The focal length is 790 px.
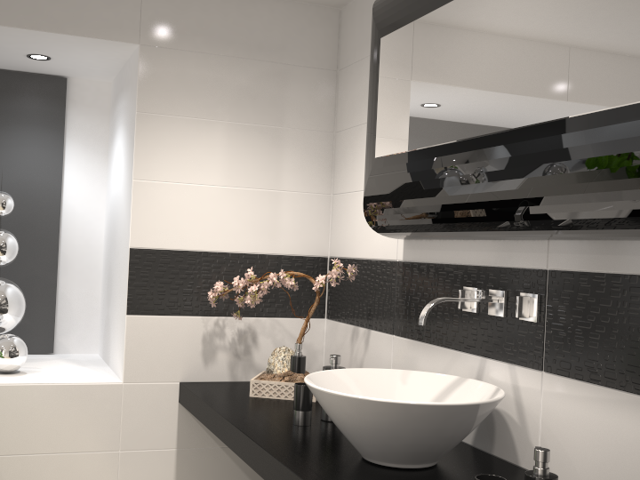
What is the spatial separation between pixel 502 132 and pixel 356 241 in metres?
1.40

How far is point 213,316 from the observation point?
3.35 metres

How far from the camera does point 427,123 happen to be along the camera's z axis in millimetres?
2293

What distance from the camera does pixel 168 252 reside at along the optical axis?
3.28 m

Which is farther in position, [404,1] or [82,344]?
[82,344]

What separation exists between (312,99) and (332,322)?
3.27ft

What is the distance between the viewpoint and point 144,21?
3.24 m

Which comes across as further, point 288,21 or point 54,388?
point 288,21

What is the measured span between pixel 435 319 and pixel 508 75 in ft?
3.32

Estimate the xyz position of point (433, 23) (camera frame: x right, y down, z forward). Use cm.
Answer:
(32, -62, 229)

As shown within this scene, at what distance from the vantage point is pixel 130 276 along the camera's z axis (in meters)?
3.21

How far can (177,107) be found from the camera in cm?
329

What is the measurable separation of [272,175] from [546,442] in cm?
175

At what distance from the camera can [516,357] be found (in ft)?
7.47

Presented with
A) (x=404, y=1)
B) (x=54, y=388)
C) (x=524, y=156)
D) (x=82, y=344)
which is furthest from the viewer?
(x=82, y=344)

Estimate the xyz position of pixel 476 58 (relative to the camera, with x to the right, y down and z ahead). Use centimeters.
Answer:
(41, -47, 207)

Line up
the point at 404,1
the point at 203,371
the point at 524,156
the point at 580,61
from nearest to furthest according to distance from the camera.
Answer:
the point at 580,61
the point at 524,156
the point at 404,1
the point at 203,371

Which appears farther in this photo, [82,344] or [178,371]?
[82,344]

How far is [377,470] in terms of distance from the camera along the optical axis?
6.91 feet

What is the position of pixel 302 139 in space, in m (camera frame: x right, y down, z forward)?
(-0.08, -0.45, 3.51)

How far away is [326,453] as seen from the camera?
7.39ft

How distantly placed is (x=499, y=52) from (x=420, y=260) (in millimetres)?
990

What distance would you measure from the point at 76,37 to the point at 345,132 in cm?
119
